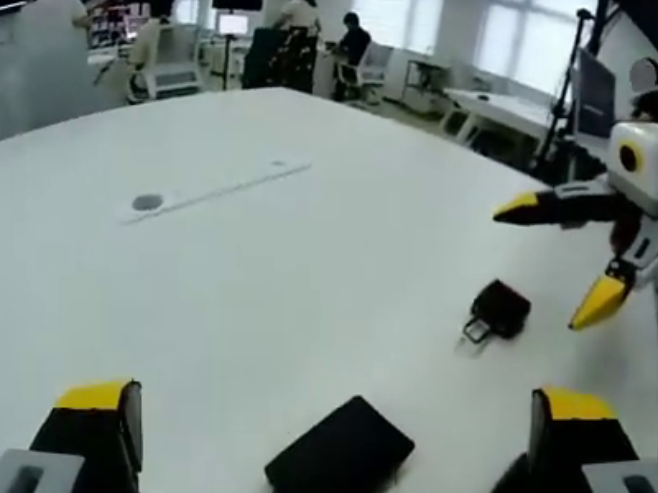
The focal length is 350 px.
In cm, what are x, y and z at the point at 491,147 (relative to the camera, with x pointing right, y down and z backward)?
(113.6, -68.2, -218.1)

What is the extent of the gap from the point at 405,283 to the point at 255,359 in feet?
0.536

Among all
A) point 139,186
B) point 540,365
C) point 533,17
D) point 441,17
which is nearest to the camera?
point 540,365

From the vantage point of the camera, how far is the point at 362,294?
31.3 centimetres

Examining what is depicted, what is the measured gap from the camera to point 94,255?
29.4cm

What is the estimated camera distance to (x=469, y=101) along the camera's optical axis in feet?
6.360

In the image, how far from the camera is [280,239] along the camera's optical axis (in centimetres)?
36.4

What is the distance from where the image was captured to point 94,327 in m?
0.229

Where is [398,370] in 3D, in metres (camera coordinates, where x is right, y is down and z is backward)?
(0.052, 0.095, -0.249)

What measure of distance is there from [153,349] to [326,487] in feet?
0.514

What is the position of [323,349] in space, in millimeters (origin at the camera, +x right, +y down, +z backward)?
(-4, 78, -257)

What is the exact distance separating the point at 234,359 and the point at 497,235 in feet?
1.222

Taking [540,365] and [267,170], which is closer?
[540,365]

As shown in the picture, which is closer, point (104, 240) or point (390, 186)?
point (104, 240)

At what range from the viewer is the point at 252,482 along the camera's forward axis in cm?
16.6

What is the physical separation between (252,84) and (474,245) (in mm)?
2706

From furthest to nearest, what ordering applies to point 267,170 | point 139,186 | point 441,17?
point 441,17 → point 267,170 → point 139,186

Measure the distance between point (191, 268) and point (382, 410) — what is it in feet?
0.676

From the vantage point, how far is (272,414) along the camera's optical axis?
20.7cm

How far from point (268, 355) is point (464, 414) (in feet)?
0.492

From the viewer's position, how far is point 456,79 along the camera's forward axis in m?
4.042

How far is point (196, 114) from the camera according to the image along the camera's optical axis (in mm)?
707

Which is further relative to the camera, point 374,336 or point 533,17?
point 533,17
